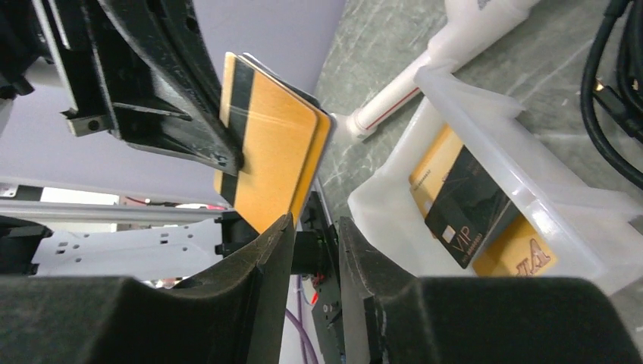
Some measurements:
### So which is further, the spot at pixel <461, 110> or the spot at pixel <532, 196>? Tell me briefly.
The spot at pixel <461, 110> lies farther out.

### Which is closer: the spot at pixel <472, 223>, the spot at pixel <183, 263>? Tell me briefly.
The spot at pixel <472, 223> is the nearer one.

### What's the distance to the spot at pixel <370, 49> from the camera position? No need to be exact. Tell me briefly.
422mm from the camera.

